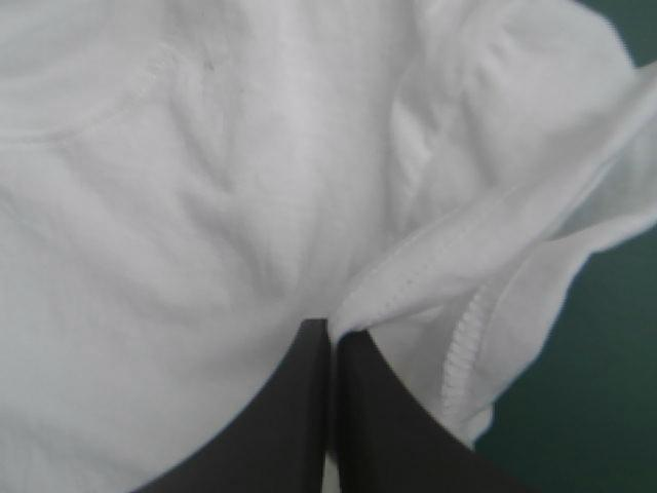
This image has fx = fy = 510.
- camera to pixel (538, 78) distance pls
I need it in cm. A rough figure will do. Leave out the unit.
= 14
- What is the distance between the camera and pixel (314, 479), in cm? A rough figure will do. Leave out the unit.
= 7
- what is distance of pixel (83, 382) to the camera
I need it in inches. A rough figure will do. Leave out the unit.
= 7
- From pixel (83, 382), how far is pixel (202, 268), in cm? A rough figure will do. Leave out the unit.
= 6
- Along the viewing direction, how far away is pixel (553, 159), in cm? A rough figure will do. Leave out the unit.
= 14
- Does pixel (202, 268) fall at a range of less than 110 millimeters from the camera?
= no
